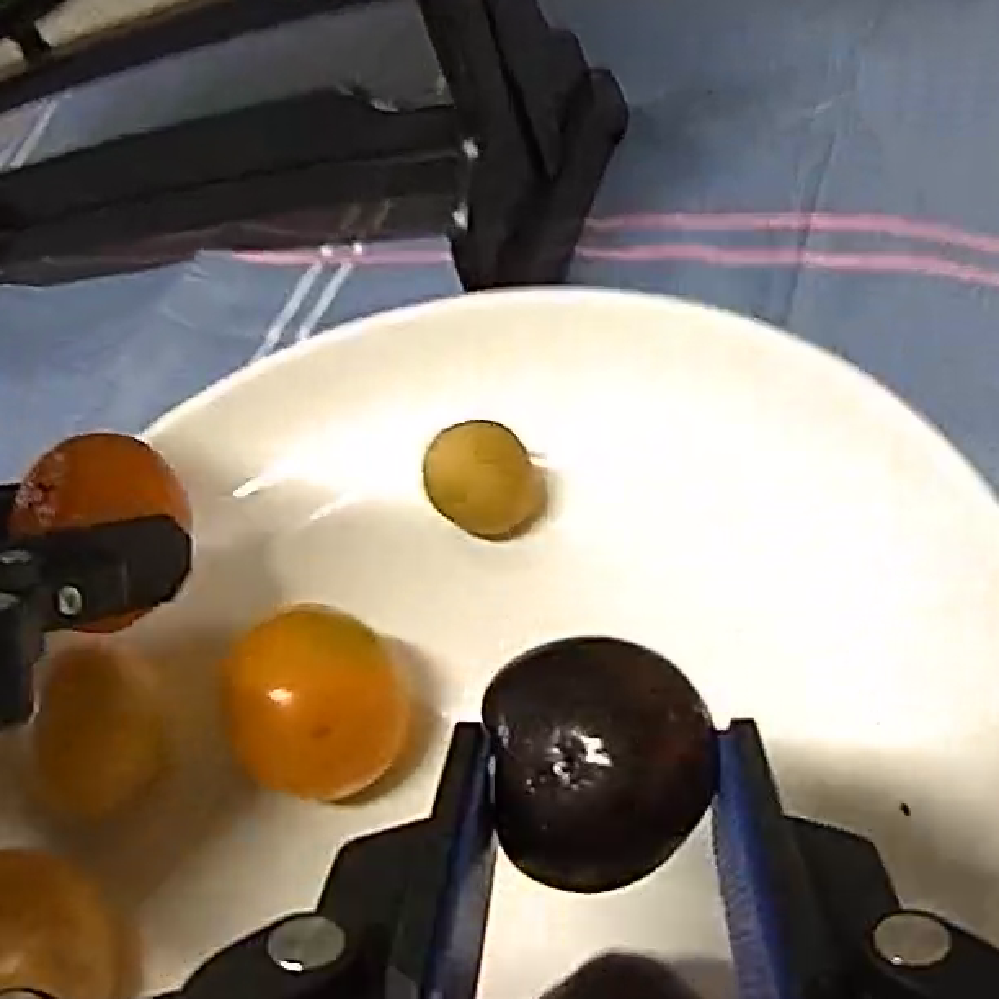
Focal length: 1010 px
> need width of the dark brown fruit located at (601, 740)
3 centimetres
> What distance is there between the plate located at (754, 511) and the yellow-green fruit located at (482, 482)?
6 centimetres
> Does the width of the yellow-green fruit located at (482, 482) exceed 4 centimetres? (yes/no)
No
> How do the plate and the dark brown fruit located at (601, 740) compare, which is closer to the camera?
The dark brown fruit
